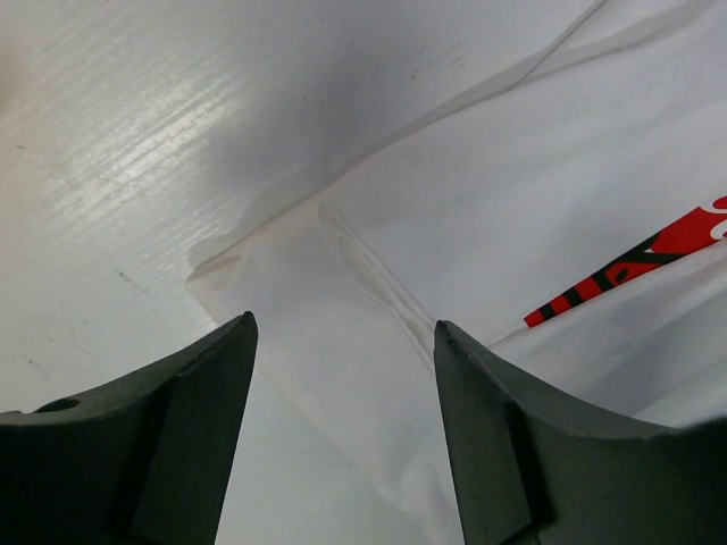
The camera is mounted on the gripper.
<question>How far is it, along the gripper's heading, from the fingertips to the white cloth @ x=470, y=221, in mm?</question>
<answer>The white cloth @ x=470, y=221 is 88mm ahead.</answer>
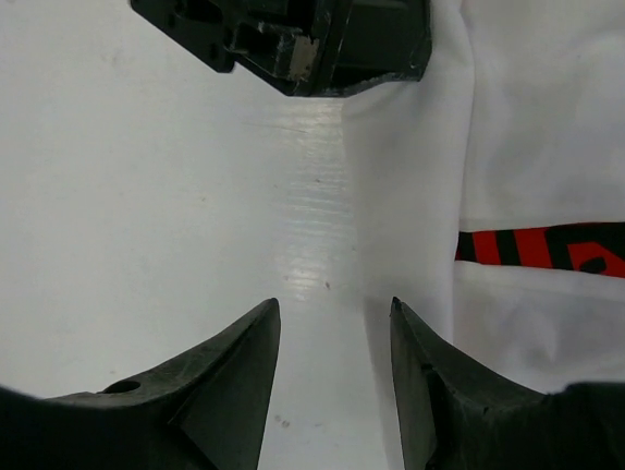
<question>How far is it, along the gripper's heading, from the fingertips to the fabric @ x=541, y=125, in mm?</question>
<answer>The fabric @ x=541, y=125 is 66mm ahead.</answer>
